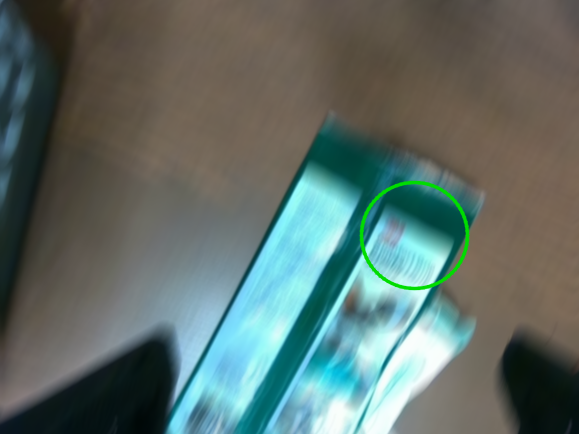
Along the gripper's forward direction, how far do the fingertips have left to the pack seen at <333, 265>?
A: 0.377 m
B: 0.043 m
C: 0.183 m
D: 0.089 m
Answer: C
